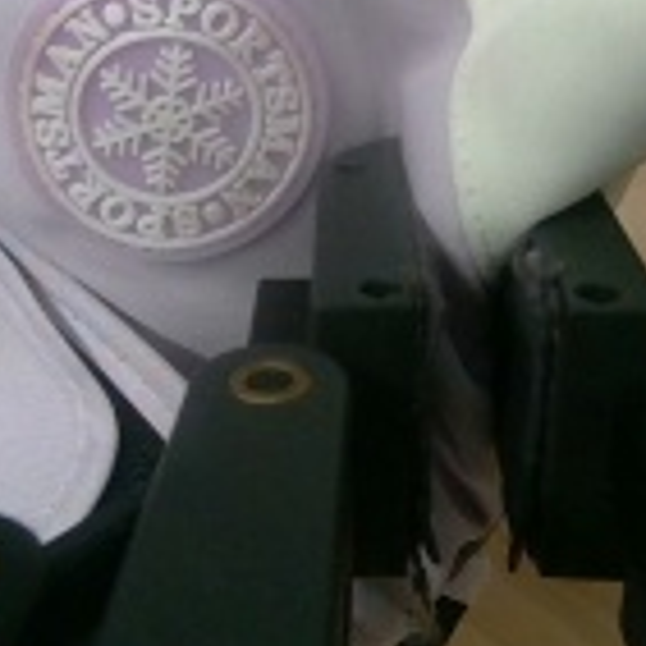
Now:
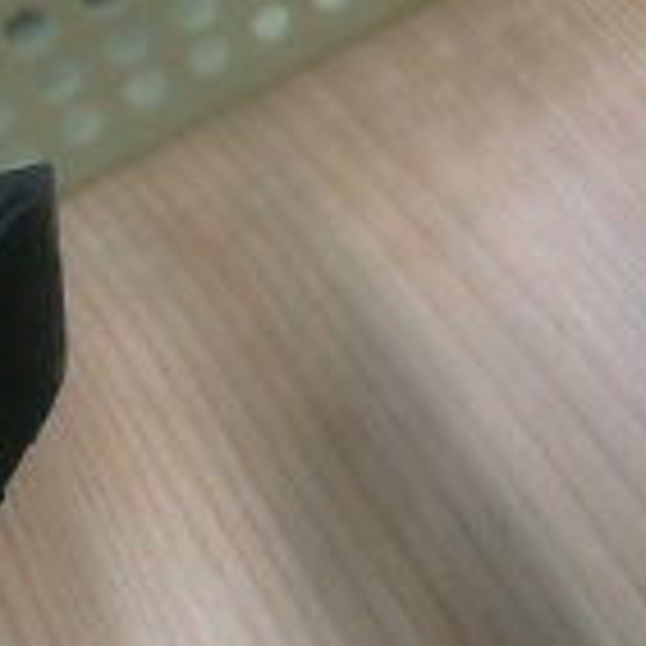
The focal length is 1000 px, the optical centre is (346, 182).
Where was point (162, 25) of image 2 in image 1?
out of view
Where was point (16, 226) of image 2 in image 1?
on the gripper
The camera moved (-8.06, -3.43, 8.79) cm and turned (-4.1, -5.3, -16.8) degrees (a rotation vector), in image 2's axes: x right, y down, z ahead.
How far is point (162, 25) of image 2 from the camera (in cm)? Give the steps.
In image 1: out of view, so can't triangulate
Estimated depth ≈ 19.1 cm
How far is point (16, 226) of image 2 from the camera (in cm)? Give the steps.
In image 1: it moves with the camera, so can't triangulate
Estimated depth ≈ 8.3 cm
